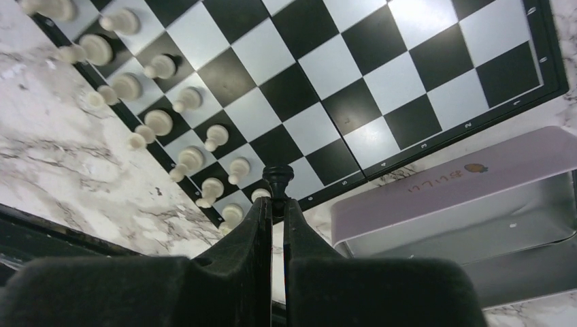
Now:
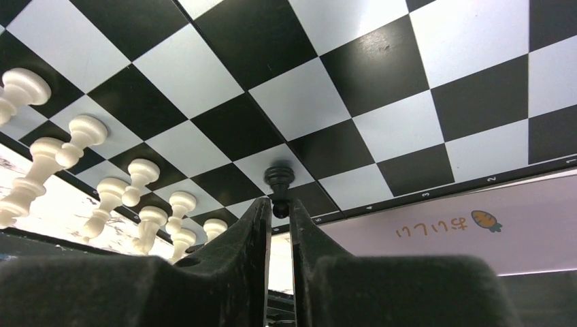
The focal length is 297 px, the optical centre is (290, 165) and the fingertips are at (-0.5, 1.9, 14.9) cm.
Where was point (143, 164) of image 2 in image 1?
[217, 129]
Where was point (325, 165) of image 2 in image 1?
[347, 120]
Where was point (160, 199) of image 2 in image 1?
[222, 169]
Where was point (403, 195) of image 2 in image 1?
[407, 148]
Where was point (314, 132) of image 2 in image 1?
[339, 90]
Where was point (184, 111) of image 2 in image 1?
[255, 80]
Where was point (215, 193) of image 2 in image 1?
[265, 157]
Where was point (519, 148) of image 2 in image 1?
[478, 93]
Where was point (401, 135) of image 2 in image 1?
[397, 89]
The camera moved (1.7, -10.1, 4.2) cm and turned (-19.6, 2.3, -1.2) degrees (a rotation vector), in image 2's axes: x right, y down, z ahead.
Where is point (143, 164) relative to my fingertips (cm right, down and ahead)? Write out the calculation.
Same point in image 1: (217, 129)
Lens distortion: small
Corrected for the turn = (217, 129) rotated by (19.6, -2.3, 1.2) degrees = (197, 14)
Parallax in y = 14 − 164 = -150 px
Pixels from centre = 14 − 165 = -151 px
Depth = (focal length × move down − pixels from centre × move ahead) ÷ parallax = (297 × (-10.1) − (-151) × 4.2) ÷ (-150) = (-2999.7 − (-634.2)) ÷ (-150) = -2365.5 ÷ (-150) = 15.8 cm
Right of the camera = (x − centre x) × depth ÷ focal length = (143 − 290) × 15.8 ÷ 297 = -7.8 cm
Down from the camera = (y − centre y) × depth ÷ focal length = (164 − 165) × 15.8 ÷ 297 = -0.1 cm
Offset = (right, down, depth) − fingertips = (-7.8, -0.1, 15.8) − (-0.5, 1.9, 14.9) = (-7.3, -2.0, 0.9) cm
Between the fingers? no
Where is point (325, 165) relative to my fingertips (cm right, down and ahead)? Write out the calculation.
Same point in image 1: (347, 120)
Lens distortion: small
Corrected for the turn = (347, 120) rotated by (19.6, -2.3, 1.2) degrees = (343, 8)
Parallax in y = 8 − 165 = -157 px
Pixels from centre = 8 − 165 = -157 px
Depth = (focal length × move down − pixels from centre × move ahead) ÷ parallax = (297 × (-10.1) − (-157) × 4.2) ÷ (-157) = (-2999.7 − (-659.4)) ÷ (-157) = -2340.3 ÷ (-157) = 14.9 cm
Right of the camera = (x − centre x) × depth ÷ focal length = (325 − 290) × 14.9 ÷ 297 = 1.8 cm
Down from the camera = (y − centre y) × depth ÷ focal length = (165 − 165) × 14.9 ÷ 297 = 0.0 cm
Offset = (right, down, depth) − fingertips = (1.8, 0.0, 14.9) − (-0.5, 1.9, 14.9) = (2.3, -1.9, 0.0) cm
Between the fingers? maybe
